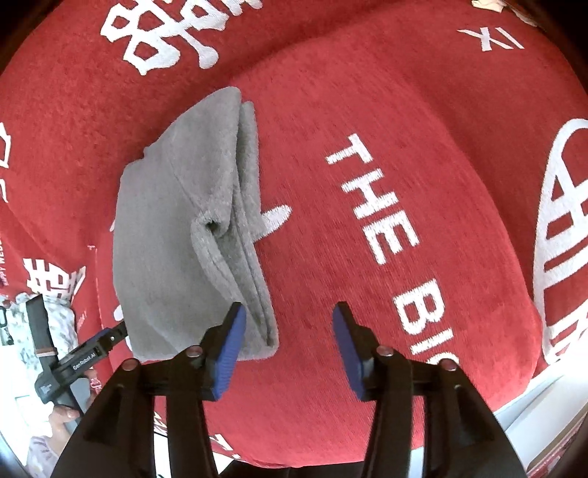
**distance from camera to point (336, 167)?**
approx. 6.3 inches

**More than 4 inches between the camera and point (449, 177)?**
yep

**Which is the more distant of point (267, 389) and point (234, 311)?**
point (267, 389)

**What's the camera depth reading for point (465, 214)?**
approx. 4.7 inches

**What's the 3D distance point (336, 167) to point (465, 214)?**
approx. 4.0 inches

